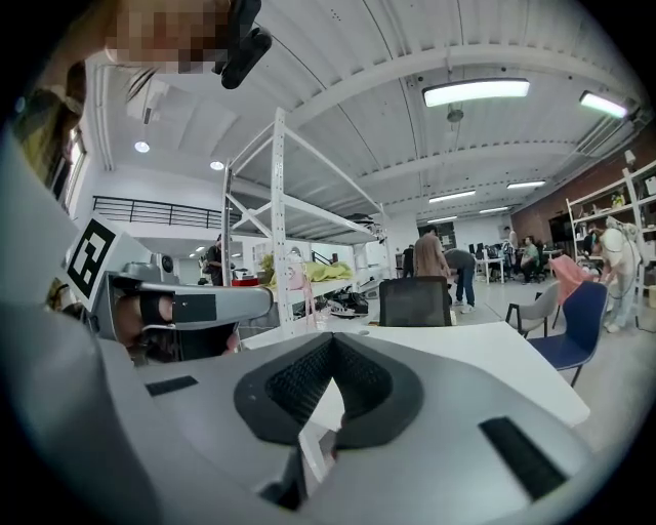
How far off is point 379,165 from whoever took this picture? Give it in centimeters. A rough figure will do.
about 268cm
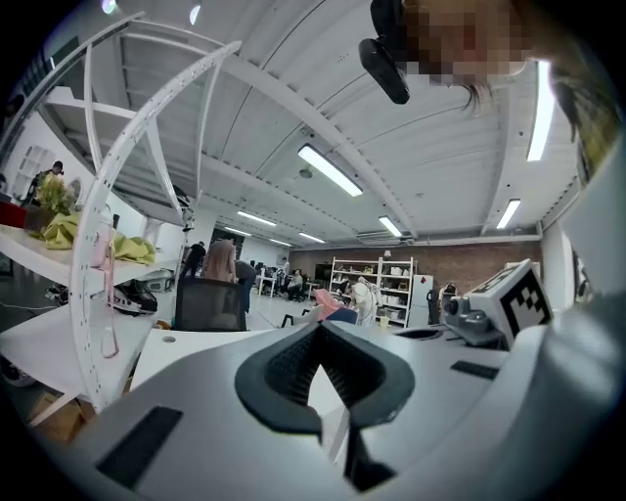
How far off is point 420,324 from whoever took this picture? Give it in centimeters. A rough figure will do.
about 319cm
